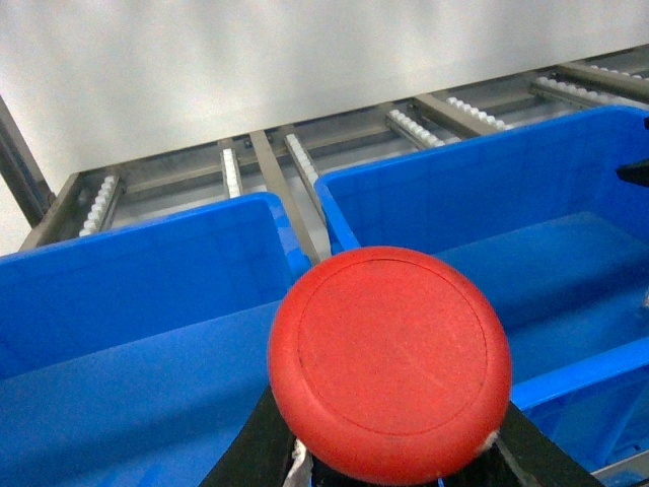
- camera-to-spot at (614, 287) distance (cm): 49.2
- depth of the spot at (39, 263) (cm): 42.5
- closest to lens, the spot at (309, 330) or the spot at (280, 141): spot at (309, 330)
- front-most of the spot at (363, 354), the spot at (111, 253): spot at (363, 354)
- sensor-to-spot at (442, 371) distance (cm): 6.0
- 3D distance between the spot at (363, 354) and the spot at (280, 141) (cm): 104.0
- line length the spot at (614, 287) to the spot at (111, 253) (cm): 58.2
